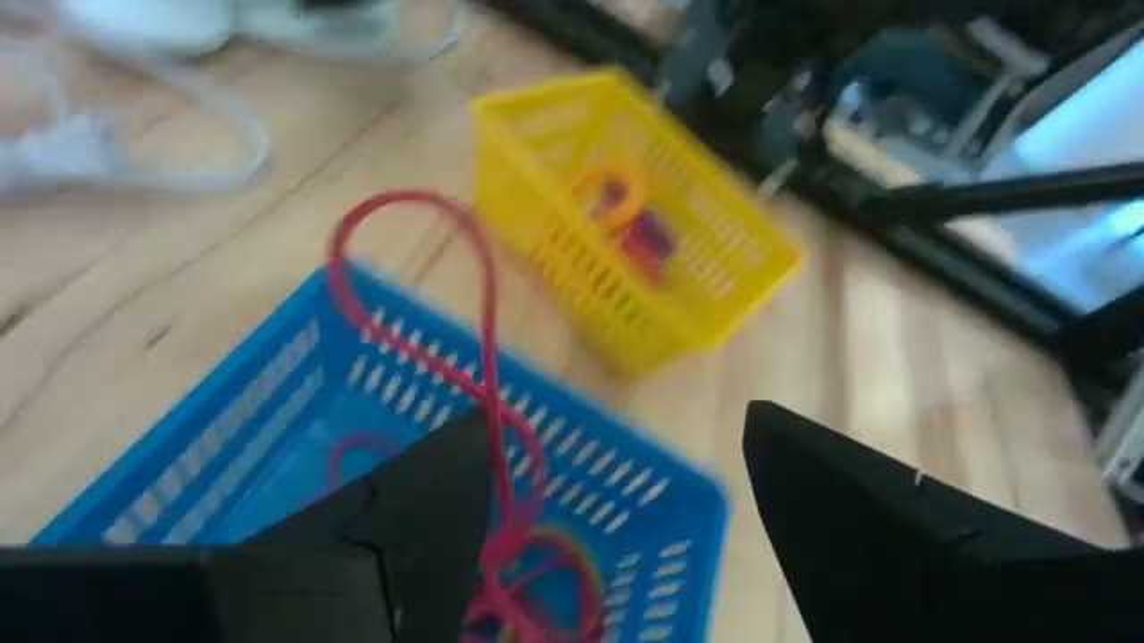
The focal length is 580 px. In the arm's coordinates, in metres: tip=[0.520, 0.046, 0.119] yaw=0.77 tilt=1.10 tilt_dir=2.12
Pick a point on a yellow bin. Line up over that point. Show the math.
Yellow bin: pixel (578, 124)
Going straight down, the gripper lands at: (462, 599)
Gap right in the picture ≈ 0.024 m
Gap up in the picture ≈ 0.246 m
Picture right, in the arm's axes = (cos(yaw), sin(yaw)) = (cos(0.77), sin(0.77)) = (0.718, 0.696)
Picture up, in the arm's axes = (-sin(yaw), cos(yaw)) = (-0.696, 0.718)
Move = gap right × picture right + gap up × picture up = 0.024 × (0.718, 0.696) + 0.246 × (-0.696, 0.718) = (-0.154, 0.193) m
New position = tip + move = (0.520, 0.046) + (-0.154, 0.193) = (0.366, 0.239) m
Distance to move = √((-0.154)² + 0.193²) = 0.247 m
Lined up already (within 0.02 m)? 0.247 ≥ 0.02, so no
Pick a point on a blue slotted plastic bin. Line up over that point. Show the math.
Blue slotted plastic bin: pixel (224, 467)
Going straight down, the gripper lands at: (462, 599)
Gap right in the picture ≈ -0.080 m
Gap up in the picture ≈ 0.021 m
Picture right, in the arm's axes = (cos(yaw), sin(yaw)) = (cos(0.77), sin(0.77)) = (0.718, 0.696)
Picture up, in the arm's axes = (-sin(yaw), cos(yaw)) = (-0.696, 0.718)
Move = gap right × picture right + gap up × picture up = -0.080 × (0.718, 0.696) + 0.021 × (-0.696, 0.718) = (-0.072, -0.041) m
New position = tip + move = (0.520, 0.046) + (-0.072, -0.041) = (0.448, 0.005) m
Distance to move = √((-0.072)² + (-0.041)²) = 0.083 m
Lined up already (within 0.02 m)? 0.083 ≥ 0.02, so no
